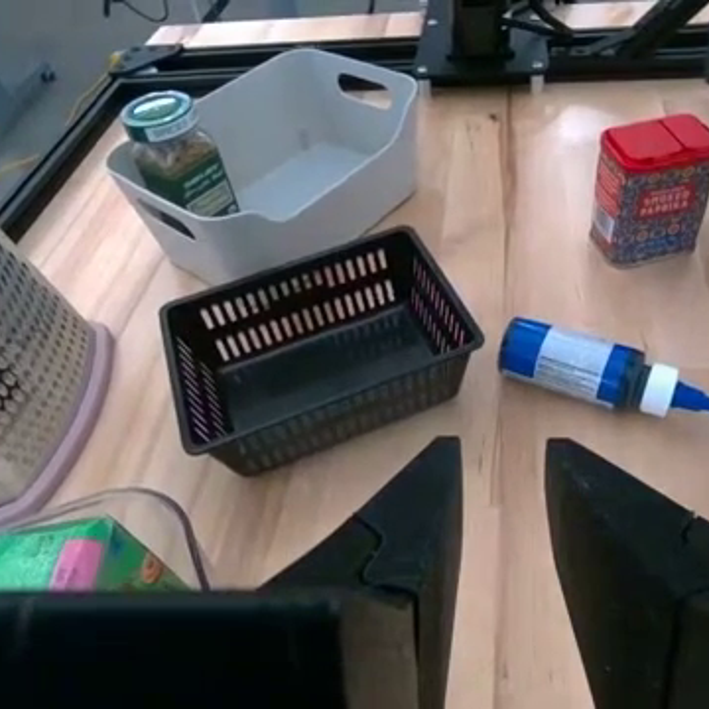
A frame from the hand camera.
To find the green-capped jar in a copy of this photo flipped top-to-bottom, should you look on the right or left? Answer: left
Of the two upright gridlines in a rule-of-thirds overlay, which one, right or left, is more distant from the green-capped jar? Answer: right
